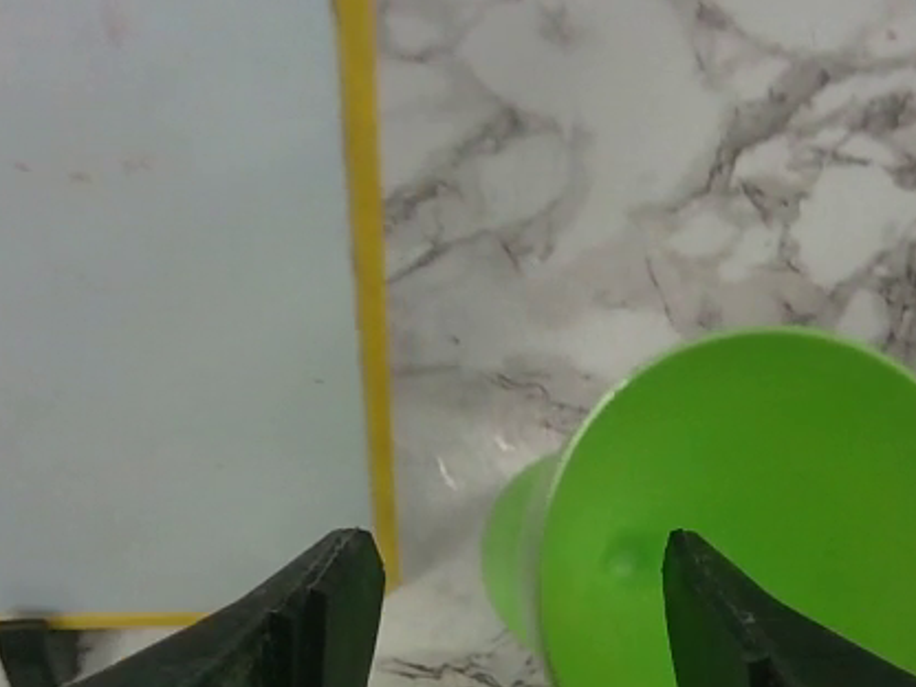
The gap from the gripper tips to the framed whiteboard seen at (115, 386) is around 10.2 centimetres.
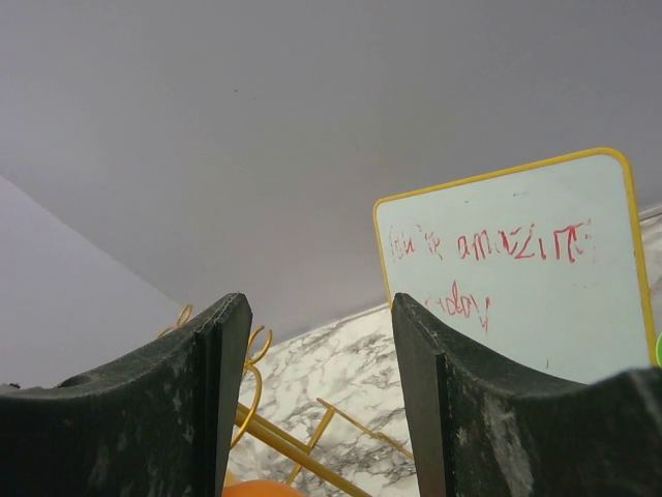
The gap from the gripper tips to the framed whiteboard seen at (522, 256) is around 37.3 centimetres.
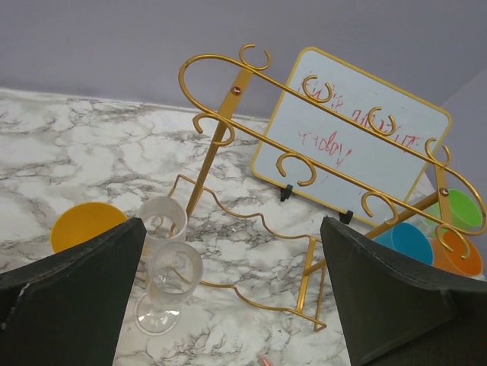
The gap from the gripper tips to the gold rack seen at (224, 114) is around 13.2 centimetres.
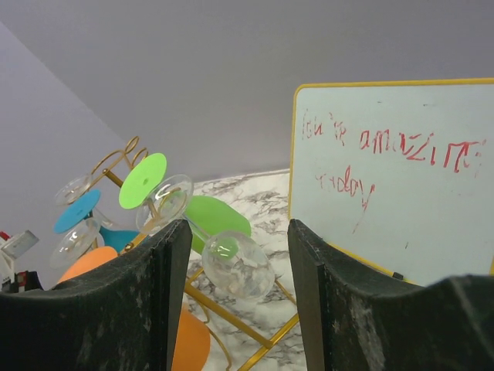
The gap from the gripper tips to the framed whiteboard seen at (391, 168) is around 35.3 centimetres.
